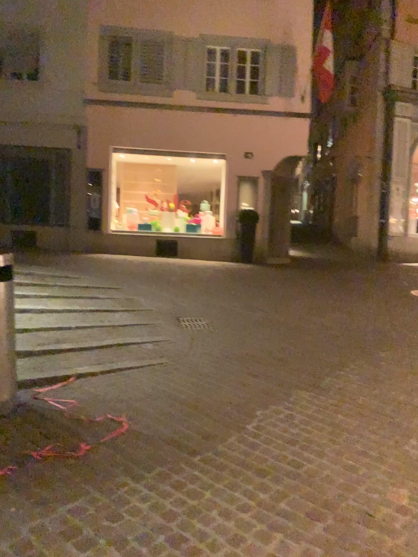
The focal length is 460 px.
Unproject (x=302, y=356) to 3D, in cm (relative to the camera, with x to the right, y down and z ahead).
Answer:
(97, 87, 475)

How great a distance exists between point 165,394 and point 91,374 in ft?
2.58

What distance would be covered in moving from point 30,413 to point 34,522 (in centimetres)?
123

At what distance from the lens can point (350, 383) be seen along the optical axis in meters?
4.09

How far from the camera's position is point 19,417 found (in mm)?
3395

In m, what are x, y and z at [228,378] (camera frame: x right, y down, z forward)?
(0.18, 0.96, 4.19)

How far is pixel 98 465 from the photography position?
2.81m

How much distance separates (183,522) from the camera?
2307 mm

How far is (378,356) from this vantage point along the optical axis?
4.70 m

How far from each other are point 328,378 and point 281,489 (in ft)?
5.80

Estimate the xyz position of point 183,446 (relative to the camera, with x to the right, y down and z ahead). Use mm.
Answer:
(-165, 1138, 3037)

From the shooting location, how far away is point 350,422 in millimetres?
3371

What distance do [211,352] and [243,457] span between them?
6.47 feet

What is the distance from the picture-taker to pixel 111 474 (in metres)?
2.72

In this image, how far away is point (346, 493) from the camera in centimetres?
254

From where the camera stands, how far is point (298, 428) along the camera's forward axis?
10.7ft

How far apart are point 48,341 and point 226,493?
9.42 ft
